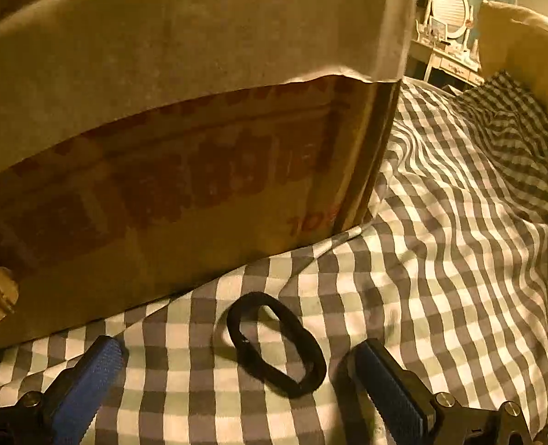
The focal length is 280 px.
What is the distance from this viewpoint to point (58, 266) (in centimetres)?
6.0

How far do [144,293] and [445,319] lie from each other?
0.447 feet

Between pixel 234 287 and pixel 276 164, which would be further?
pixel 234 287

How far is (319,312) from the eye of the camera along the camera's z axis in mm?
108

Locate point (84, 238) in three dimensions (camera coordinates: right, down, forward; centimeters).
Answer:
(-4.7, 0.3, 5.9)

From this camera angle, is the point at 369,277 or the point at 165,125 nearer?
the point at 165,125

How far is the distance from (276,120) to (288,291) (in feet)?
0.23

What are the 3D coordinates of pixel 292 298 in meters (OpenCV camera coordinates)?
(0.008, 0.030, 0.110)

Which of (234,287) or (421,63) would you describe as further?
(421,63)

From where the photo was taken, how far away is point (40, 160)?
0.127 feet

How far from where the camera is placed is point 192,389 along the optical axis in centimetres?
8.1

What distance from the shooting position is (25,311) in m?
0.06

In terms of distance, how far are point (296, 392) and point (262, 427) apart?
17 mm

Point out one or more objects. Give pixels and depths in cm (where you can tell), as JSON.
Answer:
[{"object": "small black hair tie", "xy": [275, 344]}, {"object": "brown cardboard box", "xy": [158, 129], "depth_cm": 5.0}]

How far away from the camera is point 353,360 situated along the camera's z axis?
0.319 feet

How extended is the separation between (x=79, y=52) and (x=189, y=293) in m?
0.09

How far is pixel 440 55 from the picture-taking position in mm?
1316

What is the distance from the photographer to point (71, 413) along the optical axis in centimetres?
5.1
